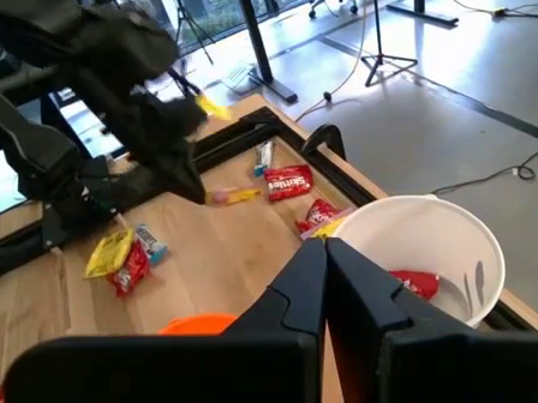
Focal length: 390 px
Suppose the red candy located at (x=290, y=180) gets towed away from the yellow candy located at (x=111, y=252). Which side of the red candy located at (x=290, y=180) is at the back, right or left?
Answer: Left
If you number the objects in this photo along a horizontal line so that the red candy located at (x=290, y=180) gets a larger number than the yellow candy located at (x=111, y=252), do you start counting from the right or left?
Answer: Left
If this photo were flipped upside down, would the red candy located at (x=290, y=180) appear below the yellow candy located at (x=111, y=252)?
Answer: Yes
